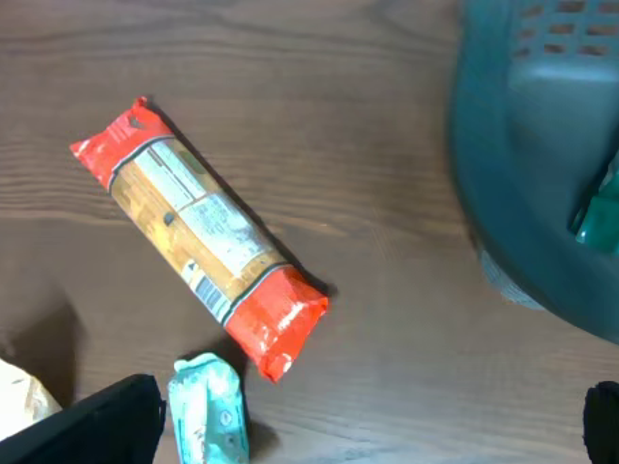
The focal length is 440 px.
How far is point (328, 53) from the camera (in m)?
0.47
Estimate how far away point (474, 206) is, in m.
0.13
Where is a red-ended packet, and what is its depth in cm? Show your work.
Location: (259, 298)
Edges: (171, 266), (238, 208)
Apparent size = √((238 − 171)² + (266 − 208)²) = 89 px
Physical size ≈ 7.9 cm
Distance from the camera = focal length × physical size / apparent size = 440 × 7.9 / 89 = 39.1 cm
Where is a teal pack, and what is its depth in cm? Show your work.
Location: (204, 396)
Edges: (175, 428), (245, 419)
Apparent size = √((245 − 175)² + (428 − 419)²) = 71 px
Physical size ≈ 5.5 cm
Distance from the camera = focal length × physical size / apparent size = 440 × 5.5 / 71 = 34.1 cm
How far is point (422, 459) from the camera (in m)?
0.37
